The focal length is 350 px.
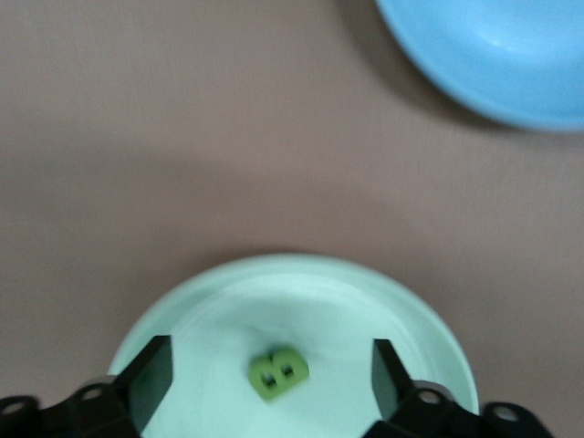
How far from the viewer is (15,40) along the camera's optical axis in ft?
0.539

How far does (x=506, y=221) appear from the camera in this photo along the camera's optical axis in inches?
7.27

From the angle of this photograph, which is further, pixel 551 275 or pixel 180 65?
pixel 551 275

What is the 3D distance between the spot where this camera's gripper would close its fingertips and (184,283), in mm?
65

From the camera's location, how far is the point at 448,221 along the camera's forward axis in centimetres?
18.4

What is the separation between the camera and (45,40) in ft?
0.539

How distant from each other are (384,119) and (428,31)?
46mm

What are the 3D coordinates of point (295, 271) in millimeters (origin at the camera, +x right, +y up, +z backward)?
(0, -26, -187)

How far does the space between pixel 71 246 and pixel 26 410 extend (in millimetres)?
105

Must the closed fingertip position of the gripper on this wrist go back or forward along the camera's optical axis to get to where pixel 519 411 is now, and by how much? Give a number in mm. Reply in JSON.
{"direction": "back", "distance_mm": 68}

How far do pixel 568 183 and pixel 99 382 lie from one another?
0.226m

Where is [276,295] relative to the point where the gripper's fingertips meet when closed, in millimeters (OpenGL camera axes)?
(1, 23, -26)

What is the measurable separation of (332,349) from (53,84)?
0.649ft

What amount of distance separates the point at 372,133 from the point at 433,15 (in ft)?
0.208

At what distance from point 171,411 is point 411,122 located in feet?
0.666

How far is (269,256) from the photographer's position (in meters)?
0.194

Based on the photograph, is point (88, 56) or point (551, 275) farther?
point (551, 275)

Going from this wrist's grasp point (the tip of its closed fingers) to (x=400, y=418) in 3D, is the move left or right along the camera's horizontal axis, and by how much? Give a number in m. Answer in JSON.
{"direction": "right", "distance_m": 0.038}

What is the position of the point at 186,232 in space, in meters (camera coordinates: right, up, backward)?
(-0.056, -0.005, -0.183)

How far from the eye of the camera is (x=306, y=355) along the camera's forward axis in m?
0.202

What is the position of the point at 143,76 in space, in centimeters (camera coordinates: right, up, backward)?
(-7.2, 7.0, -16.8)

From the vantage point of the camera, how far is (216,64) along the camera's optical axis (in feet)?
0.548

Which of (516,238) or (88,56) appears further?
(516,238)

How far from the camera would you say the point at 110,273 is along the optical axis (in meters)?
0.187

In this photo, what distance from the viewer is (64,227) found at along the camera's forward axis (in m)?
0.182
